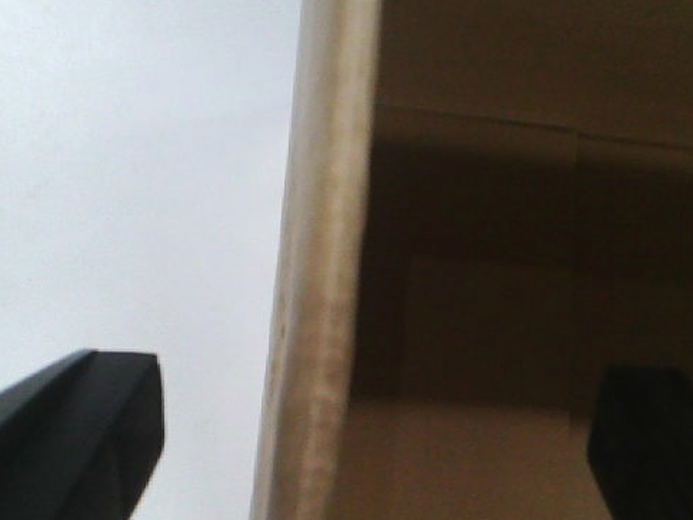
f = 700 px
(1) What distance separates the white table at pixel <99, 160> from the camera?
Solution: 0.348 m.
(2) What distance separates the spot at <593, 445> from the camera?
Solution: 0.123 m.
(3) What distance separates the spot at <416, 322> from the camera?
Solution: 0.343 m.
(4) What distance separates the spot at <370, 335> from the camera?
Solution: 0.337 m.
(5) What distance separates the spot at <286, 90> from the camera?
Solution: 0.373 m.
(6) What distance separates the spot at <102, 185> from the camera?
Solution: 0.346 m.
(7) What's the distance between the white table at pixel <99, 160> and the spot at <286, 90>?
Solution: 0.100 m.
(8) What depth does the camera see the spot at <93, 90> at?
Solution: 0.355 m.
